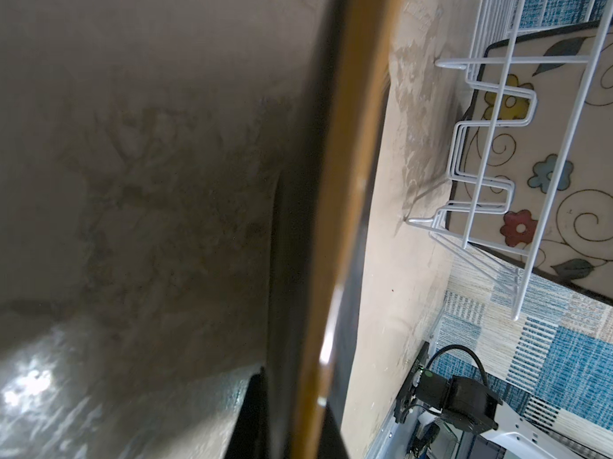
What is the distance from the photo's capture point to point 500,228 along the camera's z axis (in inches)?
13.86

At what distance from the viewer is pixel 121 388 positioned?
0.323 feet

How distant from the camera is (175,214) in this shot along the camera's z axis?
9.8 cm

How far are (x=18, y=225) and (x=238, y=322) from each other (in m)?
0.092

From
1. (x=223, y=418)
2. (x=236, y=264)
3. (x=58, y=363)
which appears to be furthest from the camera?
(x=223, y=418)

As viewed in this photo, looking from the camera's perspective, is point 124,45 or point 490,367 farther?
point 490,367

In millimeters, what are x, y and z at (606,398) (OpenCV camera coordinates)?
(716, 379, 760)

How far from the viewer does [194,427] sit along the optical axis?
13.4cm

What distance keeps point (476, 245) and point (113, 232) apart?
385 mm

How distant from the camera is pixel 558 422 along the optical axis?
83.9 cm

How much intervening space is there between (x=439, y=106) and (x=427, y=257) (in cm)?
23.9

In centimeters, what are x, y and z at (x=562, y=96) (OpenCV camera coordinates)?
(24.4, -12.0, 29.5)

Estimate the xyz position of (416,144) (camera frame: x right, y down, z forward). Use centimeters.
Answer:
(10.6, -7.9, 29.5)

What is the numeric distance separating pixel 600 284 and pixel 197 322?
0.345 m

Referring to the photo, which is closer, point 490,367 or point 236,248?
point 236,248

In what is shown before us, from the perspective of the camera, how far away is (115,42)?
0.072m

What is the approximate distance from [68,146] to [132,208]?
2.2 cm

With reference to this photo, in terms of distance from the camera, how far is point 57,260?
0.074 metres

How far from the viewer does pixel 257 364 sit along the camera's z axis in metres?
0.162

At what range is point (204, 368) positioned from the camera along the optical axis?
12.9cm

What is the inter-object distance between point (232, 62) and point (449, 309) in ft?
3.239

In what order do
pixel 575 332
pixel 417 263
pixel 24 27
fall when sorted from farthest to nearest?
pixel 575 332 → pixel 417 263 → pixel 24 27

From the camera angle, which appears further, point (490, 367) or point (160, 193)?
point (490, 367)
